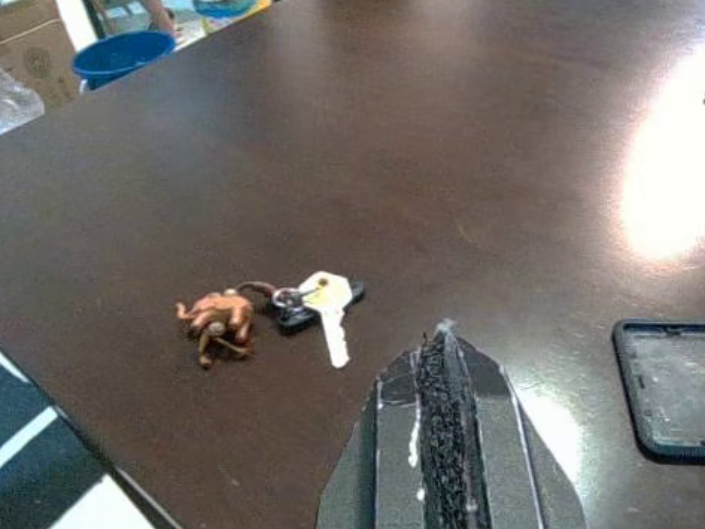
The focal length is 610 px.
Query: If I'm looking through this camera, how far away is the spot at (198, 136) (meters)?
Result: About 0.443 meters from the camera.
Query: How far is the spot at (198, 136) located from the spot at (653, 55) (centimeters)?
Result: I'd say 34.3 centimeters.
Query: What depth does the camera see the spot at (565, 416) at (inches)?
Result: Around 8.8 inches.
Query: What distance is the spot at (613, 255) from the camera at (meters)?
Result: Roughly 0.292 meters from the viewpoint.
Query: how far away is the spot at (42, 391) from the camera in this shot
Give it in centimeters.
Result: Its depth is about 26.7 centimeters.
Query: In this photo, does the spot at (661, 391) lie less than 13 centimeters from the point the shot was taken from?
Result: no
